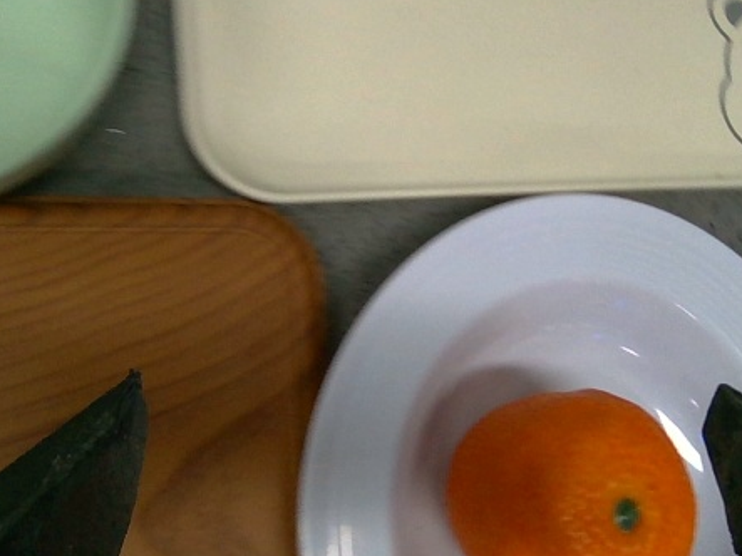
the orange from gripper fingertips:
10.0 cm
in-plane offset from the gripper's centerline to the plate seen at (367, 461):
left 0.7 cm and down 8.6 cm
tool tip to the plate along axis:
7.5 cm
